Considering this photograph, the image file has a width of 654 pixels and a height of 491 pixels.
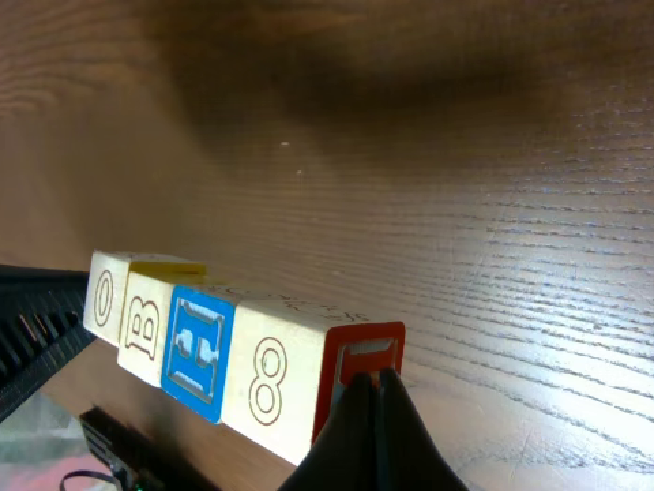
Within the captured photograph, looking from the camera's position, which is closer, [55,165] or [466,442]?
[466,442]

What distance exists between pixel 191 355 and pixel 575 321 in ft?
0.456

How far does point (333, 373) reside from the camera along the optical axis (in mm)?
90

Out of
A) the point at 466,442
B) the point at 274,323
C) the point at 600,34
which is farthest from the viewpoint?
the point at 466,442

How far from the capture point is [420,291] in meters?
0.208

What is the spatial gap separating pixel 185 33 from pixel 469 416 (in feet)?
0.886

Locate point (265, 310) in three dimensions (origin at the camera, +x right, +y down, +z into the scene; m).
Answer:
(-0.014, 0.015, 0.101)

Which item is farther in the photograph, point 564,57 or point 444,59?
point 444,59

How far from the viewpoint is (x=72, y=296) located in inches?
6.90

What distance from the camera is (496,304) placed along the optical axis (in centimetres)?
18.4

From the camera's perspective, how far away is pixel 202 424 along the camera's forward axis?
41.7cm

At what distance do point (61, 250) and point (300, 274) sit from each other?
400 mm

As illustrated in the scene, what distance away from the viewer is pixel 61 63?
401mm

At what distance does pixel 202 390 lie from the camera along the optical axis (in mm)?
113

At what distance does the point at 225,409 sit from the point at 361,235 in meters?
0.131

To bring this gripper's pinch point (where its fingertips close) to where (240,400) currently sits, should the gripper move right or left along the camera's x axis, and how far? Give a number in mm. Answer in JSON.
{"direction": "left", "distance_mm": 27}

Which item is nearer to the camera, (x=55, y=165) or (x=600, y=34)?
(x=600, y=34)

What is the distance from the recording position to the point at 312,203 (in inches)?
9.46

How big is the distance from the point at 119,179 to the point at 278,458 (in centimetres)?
26.3

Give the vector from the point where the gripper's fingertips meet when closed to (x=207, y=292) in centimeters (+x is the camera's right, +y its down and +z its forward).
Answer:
(-3.8, -2.2, 2.4)

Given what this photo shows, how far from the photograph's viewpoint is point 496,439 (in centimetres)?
20.2

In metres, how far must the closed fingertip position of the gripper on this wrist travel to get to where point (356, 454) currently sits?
0.033

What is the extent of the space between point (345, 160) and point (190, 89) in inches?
5.16

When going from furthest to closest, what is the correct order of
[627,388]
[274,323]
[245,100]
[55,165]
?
[55,165]
[245,100]
[627,388]
[274,323]

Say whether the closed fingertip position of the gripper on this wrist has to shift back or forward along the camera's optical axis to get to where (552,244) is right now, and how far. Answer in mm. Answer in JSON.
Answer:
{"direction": "forward", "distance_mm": 67}

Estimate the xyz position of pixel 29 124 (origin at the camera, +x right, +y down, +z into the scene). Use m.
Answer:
(-0.316, -0.129, 0.494)

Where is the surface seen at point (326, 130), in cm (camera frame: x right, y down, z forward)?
(0.0, -5.7, 22.0)
